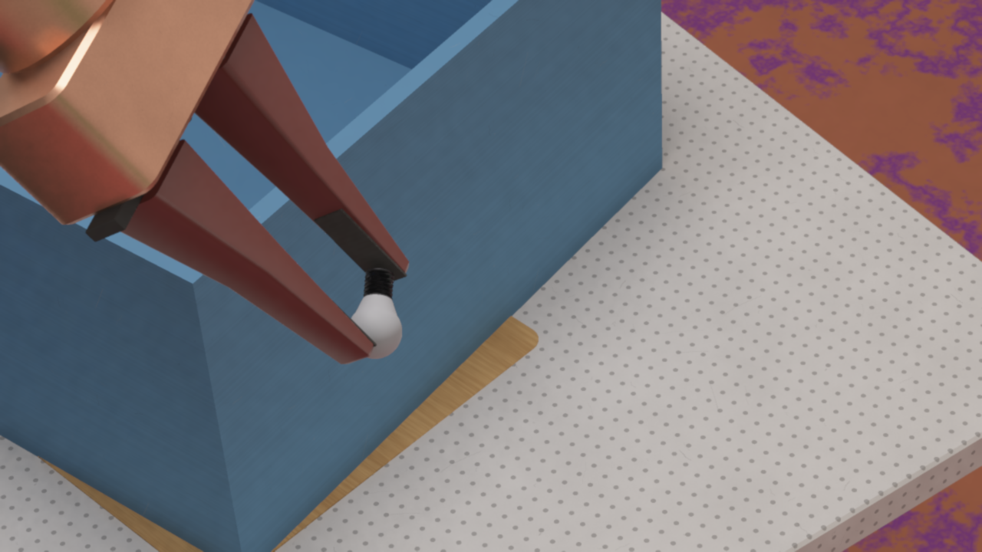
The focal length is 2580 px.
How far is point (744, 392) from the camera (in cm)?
146.8
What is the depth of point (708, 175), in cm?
160.4
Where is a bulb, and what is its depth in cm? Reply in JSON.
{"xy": [379, 313], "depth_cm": 101.5}
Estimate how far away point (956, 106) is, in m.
2.96
